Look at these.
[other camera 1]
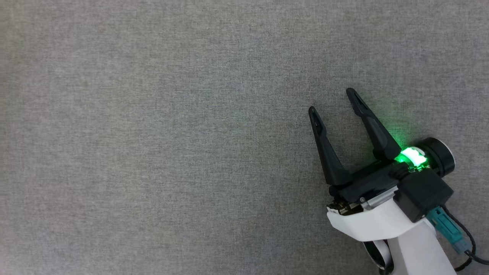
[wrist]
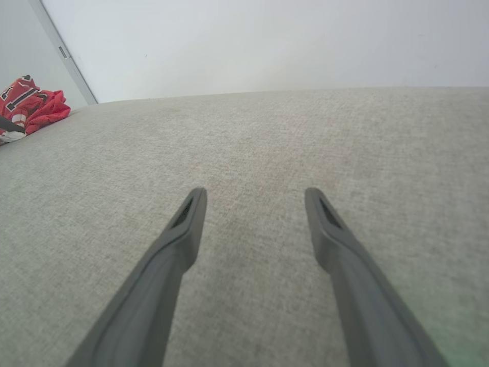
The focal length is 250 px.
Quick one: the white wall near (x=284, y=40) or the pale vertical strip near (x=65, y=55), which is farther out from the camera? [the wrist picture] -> The pale vertical strip
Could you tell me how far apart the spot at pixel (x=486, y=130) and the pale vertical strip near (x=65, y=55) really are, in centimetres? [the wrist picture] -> Around 101.1 cm
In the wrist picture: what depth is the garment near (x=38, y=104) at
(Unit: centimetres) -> Around 37.4 cm
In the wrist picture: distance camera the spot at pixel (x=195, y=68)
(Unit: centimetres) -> Around 57.6 cm
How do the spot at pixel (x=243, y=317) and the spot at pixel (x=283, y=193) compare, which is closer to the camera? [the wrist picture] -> The spot at pixel (x=243, y=317)
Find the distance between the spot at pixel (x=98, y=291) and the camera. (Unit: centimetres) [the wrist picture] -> Around 10.3 cm
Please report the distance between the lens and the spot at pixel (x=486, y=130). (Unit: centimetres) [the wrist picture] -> Around 13.5 cm
